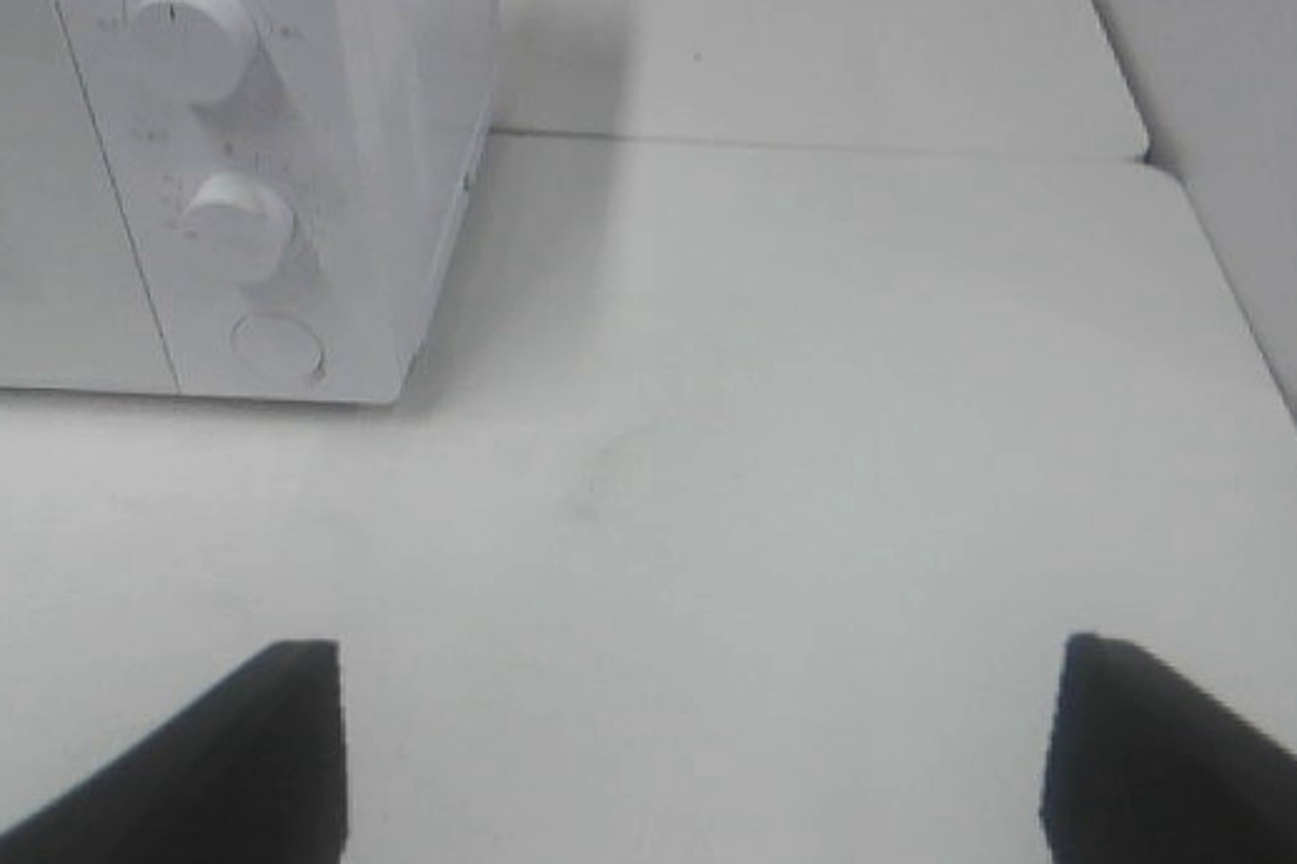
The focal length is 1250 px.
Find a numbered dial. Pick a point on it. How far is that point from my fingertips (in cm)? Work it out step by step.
Where the fingertips would meet: at (695, 730), depth ≈ 12.0 cm
Numbered dial: at (239, 226), depth ≈ 45.1 cm
Forward = object depth - fingertip depth = 45.1 - 12.0 = 33.1 cm
Right of the fingertips ≈ -16.3 cm
Down from the fingertips ≈ -9.5 cm
Total distance = sqrt(forward^2 + right^2 + down^2) = sqrt(33.1^2 + (-16.3)^2 + (-9.5)^2) = 38.1 cm
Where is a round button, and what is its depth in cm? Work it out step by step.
Location: (196, 28)
Edge pixels: (144, 56), (249, 7)
Apparent size = sqrt((249 - 144)^2 + (56 - 7)^2) = 116 px
Physical size ≈ 3.6 cm
Distance from the camera = focal length * physical size / apparent size = 1250 * 3.6 / 116 = 38.8 cm
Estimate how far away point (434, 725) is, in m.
0.437
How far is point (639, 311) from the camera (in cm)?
61.0
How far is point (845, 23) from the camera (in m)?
0.825
